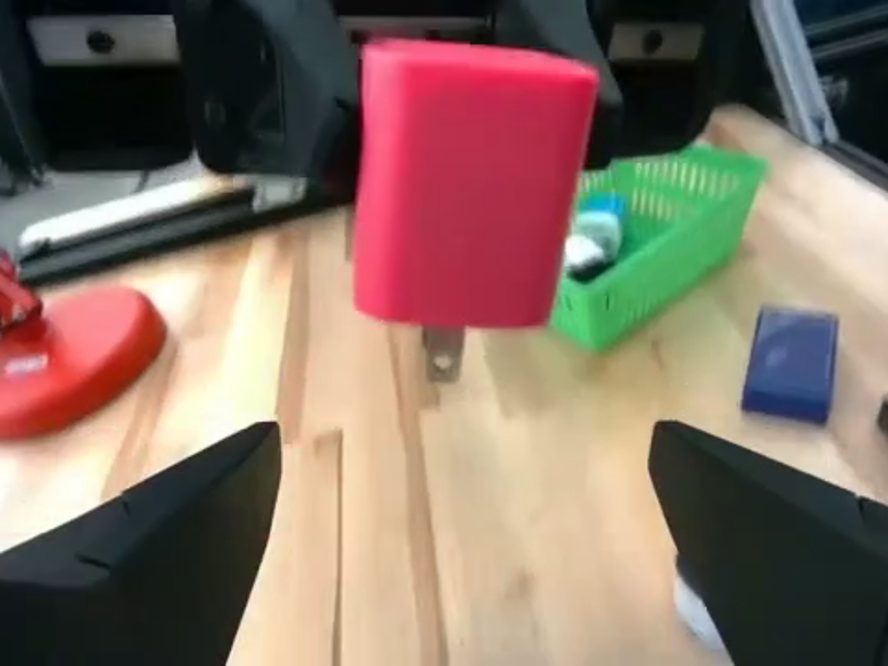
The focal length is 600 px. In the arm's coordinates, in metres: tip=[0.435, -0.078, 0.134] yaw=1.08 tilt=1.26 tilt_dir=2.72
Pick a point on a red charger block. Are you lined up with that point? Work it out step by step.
Red charger block: pixel (474, 110)
Where the gripper would land if it went straight down: (471, 442)
Error right in the image ≈ 0.011 m
Error up in the image ≈ 0.005 m
Image right, in the arm's axes = (cos(yaw), sin(yaw)) = (cos(1.08), sin(1.08)) = (0.471, 0.882)
Image up, in the arm's axes = (-sin(yaw), cos(yaw)) = (-0.882, 0.471)
Move = error right × image right + error up × image up = 0.011 × (0.471, 0.882) + 0.005 × (-0.882, 0.471) = (0.001, 0.012) m
Target = tip + move = (0.435, -0.078) + (0.001, 0.012) = (0.436, -0.066) m
Distance to move = √(0.001² + 0.012²) = 0.012 m
Lined up (within 0.02 m)? 0.012 < 0.02, so yes
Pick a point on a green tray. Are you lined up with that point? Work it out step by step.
Green tray: pixel (689, 191)
Where the gripper would land if it went straight down: (471, 442)
Error right in the image ≈ 0.143 m
Error up in the image ≈ 0.287 m
Image right, in the arm's axes = (cos(yaw), sin(yaw)) = (cos(1.08), sin(1.08)) = (0.471, 0.882)
Image up, in the arm's axes = (-sin(yaw), cos(yaw)) = (-0.882, 0.471)
Move = error right × image right + error up × image up = 0.143 × (0.471, 0.882) + 0.287 × (-0.882, 0.471) = (-0.186, 0.261) m
Target = tip + move = (0.435, -0.078) + (-0.186, 0.261) = (0.249, 0.183) m
Distance to move = √((-0.186)² + 0.261²) = 0.320 m
Lined up (within 0.02 m)? 0.320 ≥ 0.02, so no
